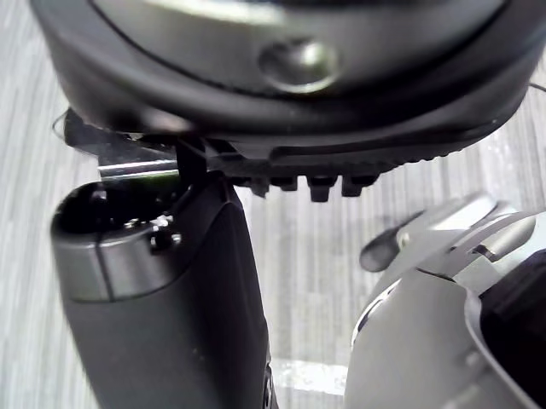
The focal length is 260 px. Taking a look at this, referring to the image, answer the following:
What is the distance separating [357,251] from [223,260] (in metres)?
0.553

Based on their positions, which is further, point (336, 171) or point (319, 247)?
point (319, 247)

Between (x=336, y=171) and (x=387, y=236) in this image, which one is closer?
(x=336, y=171)

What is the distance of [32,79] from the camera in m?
0.823

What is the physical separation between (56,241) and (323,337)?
644mm

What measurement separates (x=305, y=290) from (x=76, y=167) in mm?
770

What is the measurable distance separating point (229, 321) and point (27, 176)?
1.134 m

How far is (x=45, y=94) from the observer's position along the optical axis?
81.0 centimetres

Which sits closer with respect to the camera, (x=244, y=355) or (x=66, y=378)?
(x=244, y=355)

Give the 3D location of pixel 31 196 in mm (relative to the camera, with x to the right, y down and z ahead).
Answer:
(-811, -39, 839)

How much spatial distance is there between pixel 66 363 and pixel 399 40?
1155 millimetres

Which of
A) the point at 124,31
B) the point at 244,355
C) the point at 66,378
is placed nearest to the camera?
the point at 124,31

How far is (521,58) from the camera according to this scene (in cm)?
4.6

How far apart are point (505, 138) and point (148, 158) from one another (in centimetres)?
71.5

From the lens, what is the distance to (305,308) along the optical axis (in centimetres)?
60.8

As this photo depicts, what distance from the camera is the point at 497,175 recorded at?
53.9cm

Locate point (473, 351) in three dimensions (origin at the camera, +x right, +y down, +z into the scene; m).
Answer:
(0.049, 0.036, 0.064)

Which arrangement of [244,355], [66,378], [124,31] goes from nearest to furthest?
[124,31]
[244,355]
[66,378]

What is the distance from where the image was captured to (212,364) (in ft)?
0.183

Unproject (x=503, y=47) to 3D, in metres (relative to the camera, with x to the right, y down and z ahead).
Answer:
(0.040, -0.028, 0.044)

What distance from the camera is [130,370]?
0.049m

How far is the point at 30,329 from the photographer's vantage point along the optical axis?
0.857 metres

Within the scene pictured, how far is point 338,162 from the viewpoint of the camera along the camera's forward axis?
0.237ft
